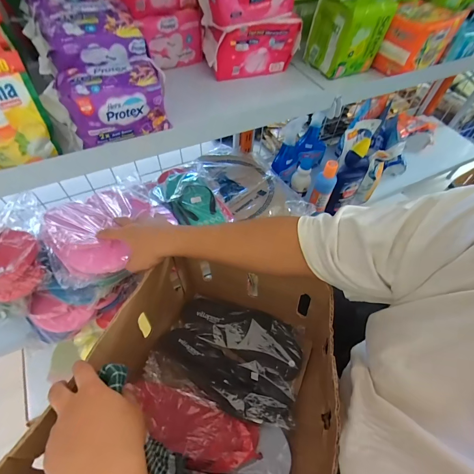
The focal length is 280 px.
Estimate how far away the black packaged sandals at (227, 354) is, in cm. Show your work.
Opposite edges: (159, 339), (296, 378)
Actual size ~ 25.9 cm
Apparent size = sqrt((296 - 159)**2 + (378 - 339)**2) = 142 px
Depth = focal length * actual size / apparent size = 280 * 25.9 / 142 = 51.1 cm
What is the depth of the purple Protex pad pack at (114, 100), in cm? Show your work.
Opposite edges: (42, 105), (164, 80)
Actual size ~ 14.5 cm
Apparent size = sqrt((164 - 42)**2 + (105 - 80)**2) = 125 px
Depth = focal length * actual size / apparent size = 280 * 14.5 / 125 = 32.5 cm
